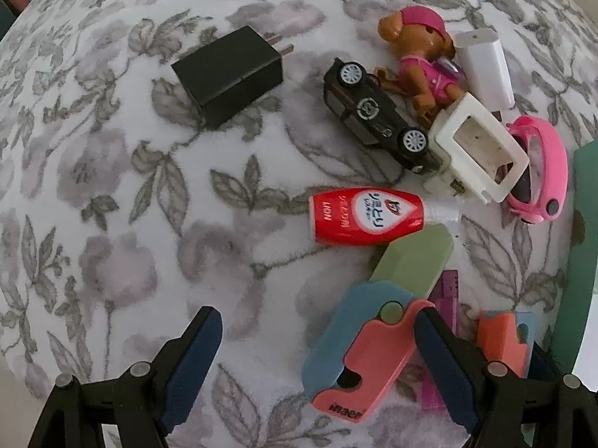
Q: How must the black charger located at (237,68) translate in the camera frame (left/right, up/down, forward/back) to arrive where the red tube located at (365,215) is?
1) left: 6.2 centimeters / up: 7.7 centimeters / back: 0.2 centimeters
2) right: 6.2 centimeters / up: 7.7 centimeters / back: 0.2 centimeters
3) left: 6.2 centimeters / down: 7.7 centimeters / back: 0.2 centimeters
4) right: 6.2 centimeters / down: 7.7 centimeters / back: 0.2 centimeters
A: 4) right: 6.2 centimeters / down: 7.7 centimeters / back: 0.2 centimeters
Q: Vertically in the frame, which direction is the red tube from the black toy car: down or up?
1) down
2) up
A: 1) down
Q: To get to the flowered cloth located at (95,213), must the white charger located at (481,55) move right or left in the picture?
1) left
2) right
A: 1) left
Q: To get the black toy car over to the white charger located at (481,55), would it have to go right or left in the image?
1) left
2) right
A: 2) right
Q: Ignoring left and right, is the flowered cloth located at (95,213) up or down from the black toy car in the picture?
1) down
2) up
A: 1) down
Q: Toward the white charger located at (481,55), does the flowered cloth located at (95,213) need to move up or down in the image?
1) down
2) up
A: 2) up
